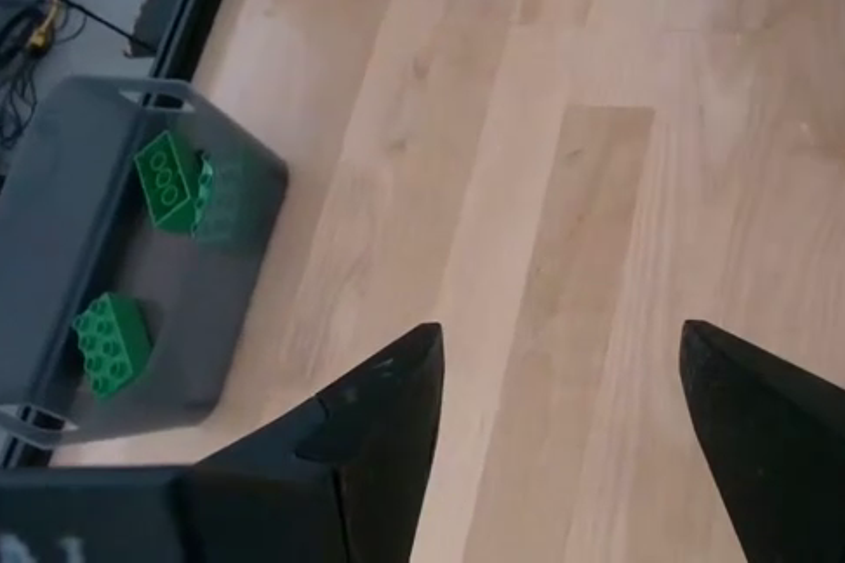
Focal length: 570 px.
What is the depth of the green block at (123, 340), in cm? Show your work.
Real span ≈ 4.0 cm
Edge pixels: (81, 352), (147, 334)
Span in pixels = √((147 - 81)² + (352 - 334)²) = 68 px
Distance from the camera = focal length × real span / span in pixels = 570 × 4.0 / 68 = 33.5 cm
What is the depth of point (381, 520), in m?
0.072
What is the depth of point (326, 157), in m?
0.353
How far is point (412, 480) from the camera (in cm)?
8.5
